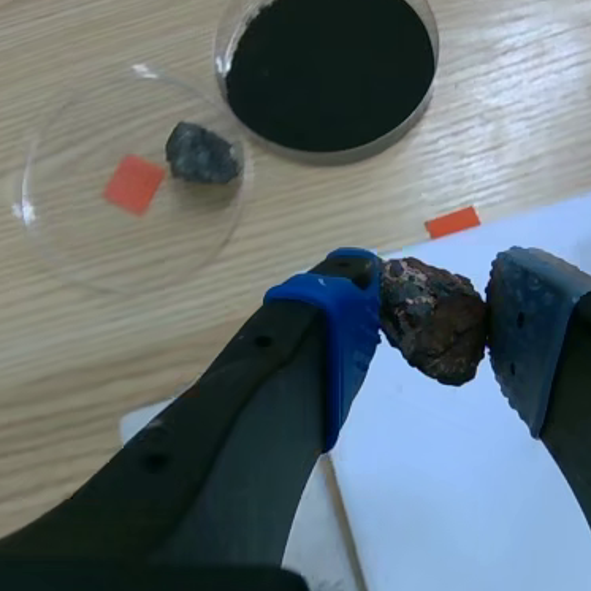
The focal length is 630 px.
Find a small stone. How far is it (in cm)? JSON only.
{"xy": [200, 154], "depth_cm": 23.1}
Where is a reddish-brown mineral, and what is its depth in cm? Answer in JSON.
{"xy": [433, 320], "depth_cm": 14.3}
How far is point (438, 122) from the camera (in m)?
0.251
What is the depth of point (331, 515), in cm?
21.9
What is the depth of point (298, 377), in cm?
10.7
